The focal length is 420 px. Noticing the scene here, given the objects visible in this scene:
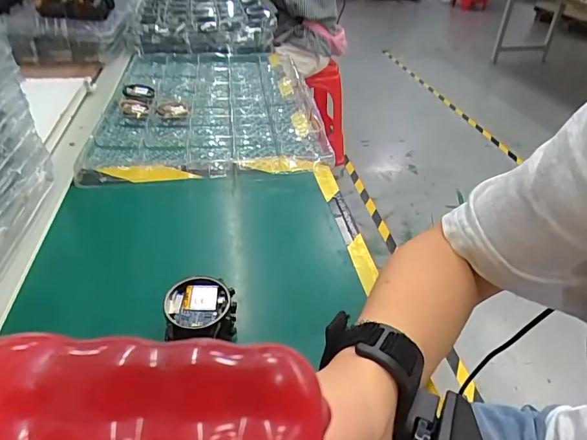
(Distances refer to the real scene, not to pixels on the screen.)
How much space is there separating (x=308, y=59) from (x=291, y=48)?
196 mm

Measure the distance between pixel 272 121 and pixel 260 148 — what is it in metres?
0.082

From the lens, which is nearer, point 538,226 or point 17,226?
point 538,226

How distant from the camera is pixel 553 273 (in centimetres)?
30.1

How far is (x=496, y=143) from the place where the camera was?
2263mm

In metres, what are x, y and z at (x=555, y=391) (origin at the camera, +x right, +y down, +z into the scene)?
(0.686, 0.449, 1.111)

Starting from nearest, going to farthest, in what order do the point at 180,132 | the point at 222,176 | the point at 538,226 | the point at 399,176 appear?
the point at 538,226 → the point at 222,176 → the point at 180,132 → the point at 399,176

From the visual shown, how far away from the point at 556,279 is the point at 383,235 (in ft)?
4.449

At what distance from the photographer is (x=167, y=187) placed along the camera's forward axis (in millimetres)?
489

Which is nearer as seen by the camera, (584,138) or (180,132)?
(584,138)

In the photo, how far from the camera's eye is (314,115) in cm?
63.4

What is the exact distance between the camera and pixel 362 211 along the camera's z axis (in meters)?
1.765

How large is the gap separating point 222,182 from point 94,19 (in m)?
0.507

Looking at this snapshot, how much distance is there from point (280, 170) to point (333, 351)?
329 mm

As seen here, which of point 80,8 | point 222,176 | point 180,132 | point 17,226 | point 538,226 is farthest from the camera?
point 80,8

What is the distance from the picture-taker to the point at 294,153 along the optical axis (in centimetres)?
54.9

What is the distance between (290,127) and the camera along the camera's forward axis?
24.07 inches

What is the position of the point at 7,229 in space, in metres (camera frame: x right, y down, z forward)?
(-0.250, 0.008, 0.371)

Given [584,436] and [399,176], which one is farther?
[399,176]

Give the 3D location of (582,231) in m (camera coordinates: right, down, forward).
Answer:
(0.182, 0.008, 0.267)

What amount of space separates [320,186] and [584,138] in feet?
0.935

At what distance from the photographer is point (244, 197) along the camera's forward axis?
50.1cm

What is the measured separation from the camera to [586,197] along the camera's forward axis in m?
0.254
